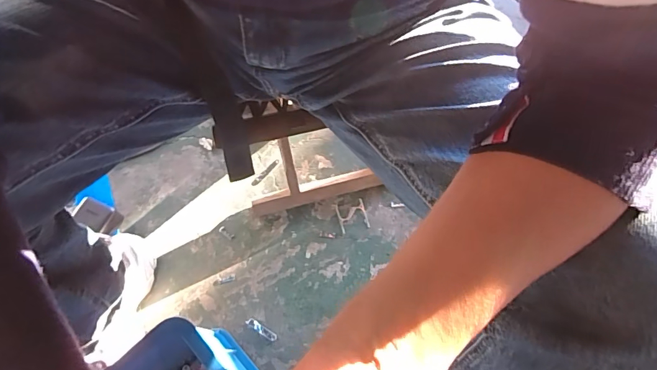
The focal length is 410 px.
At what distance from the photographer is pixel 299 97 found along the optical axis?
42.1cm

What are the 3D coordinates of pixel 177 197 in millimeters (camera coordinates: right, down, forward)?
(-258, 22, 709)

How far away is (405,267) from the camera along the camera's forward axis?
20.0 cm

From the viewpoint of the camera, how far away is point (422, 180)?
0.305m

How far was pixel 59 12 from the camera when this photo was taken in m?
0.300

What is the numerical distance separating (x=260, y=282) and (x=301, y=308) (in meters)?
0.078

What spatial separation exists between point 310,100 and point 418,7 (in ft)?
0.420

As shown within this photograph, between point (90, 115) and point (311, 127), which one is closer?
point (90, 115)

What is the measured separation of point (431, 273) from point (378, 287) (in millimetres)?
27

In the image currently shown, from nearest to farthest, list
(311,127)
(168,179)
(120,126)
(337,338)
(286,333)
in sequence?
(337,338) < (120,126) < (311,127) < (286,333) < (168,179)

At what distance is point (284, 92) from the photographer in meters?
0.413

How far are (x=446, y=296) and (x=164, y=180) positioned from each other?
63.7cm

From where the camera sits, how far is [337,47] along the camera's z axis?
0.351 m

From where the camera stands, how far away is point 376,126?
1.152 feet

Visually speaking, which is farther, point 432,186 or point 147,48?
point 147,48

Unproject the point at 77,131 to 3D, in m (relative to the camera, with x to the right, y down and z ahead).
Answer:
(-0.190, -0.041, 0.313)

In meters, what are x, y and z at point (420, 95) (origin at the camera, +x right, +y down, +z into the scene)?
(0.073, -0.071, 0.329)

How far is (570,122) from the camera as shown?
0.199 metres

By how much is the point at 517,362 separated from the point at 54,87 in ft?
1.236

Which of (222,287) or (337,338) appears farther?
(222,287)

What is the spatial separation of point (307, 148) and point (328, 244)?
181 mm

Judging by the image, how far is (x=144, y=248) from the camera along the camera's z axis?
0.666 metres

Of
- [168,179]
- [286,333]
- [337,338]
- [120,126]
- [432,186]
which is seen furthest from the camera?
[168,179]
